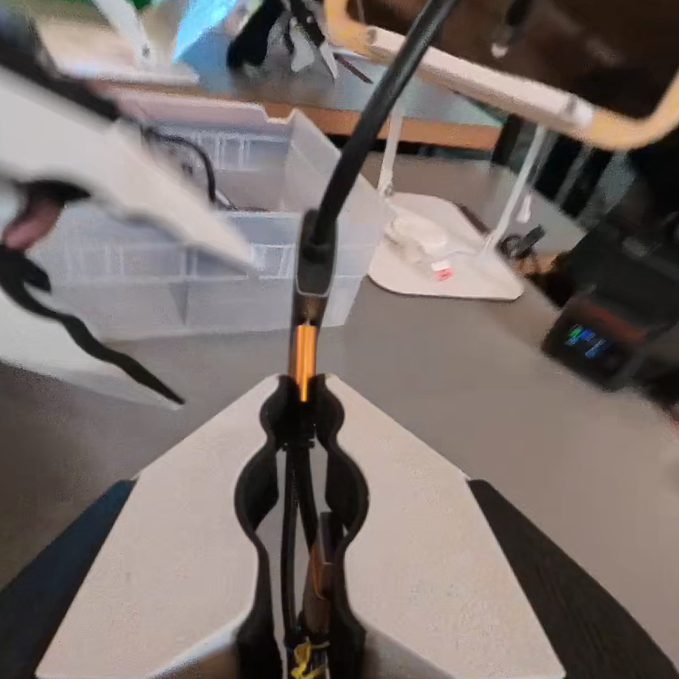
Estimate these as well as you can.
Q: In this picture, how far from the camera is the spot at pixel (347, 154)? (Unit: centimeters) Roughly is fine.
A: ~12 centimetres
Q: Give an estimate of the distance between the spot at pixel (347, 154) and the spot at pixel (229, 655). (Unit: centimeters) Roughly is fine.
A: ~9 centimetres
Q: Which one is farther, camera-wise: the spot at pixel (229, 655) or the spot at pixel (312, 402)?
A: the spot at pixel (312, 402)
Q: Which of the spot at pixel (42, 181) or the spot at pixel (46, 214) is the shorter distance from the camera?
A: the spot at pixel (42, 181)
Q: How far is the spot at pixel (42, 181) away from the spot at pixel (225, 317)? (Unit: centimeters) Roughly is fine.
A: ~23 centimetres
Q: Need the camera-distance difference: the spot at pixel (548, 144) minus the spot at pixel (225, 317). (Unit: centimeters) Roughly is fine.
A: ~212 centimetres
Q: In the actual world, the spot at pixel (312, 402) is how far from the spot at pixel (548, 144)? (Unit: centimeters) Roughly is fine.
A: ~267 centimetres
